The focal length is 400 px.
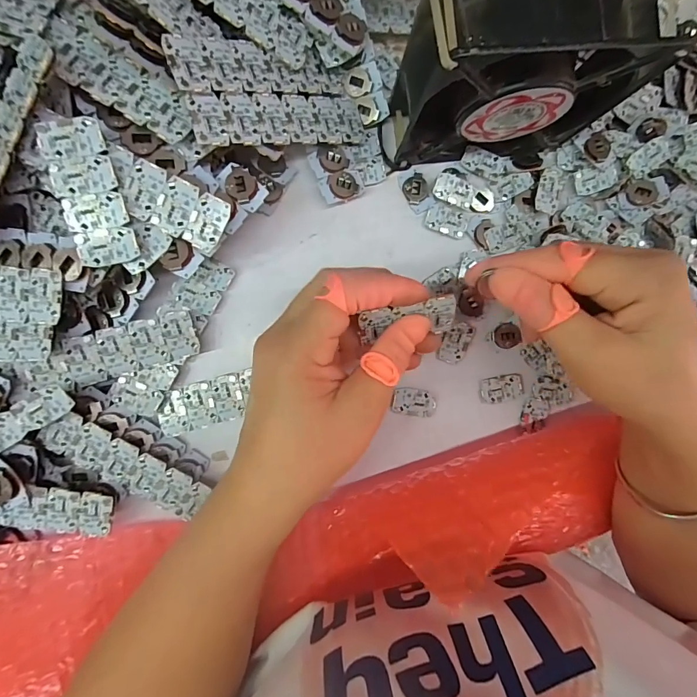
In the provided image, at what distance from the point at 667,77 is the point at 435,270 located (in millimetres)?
214

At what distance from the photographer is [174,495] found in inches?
10.43

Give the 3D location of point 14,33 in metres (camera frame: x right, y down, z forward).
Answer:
(-0.163, -0.155, 0.197)

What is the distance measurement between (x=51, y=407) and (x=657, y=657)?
0.323m

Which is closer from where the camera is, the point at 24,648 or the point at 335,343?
the point at 335,343

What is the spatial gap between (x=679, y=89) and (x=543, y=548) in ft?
1.100

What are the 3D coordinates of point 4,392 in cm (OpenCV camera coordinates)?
(-19.1, 2.4, 23.6)

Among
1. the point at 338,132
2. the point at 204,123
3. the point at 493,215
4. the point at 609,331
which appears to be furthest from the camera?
the point at 493,215

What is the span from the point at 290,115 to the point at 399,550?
252mm

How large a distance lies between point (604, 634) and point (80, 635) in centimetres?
29.2

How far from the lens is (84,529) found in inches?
10.08

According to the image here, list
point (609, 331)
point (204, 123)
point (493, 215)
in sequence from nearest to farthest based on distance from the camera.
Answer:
1. point (609, 331)
2. point (204, 123)
3. point (493, 215)

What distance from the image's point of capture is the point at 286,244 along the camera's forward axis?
0.897 feet

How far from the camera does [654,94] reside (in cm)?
26.0

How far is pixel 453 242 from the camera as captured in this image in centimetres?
27.4

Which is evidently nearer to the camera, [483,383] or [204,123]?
[204,123]

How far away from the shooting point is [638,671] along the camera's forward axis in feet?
0.565

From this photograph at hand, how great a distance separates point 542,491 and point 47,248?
0.294 meters

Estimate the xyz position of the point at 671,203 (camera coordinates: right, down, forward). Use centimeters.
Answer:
(23.4, -10.5, 26.9)

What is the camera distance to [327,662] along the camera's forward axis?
19.5cm

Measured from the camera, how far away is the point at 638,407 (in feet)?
0.602

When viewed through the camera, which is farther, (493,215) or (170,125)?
(493,215)

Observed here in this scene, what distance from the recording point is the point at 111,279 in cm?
24.7
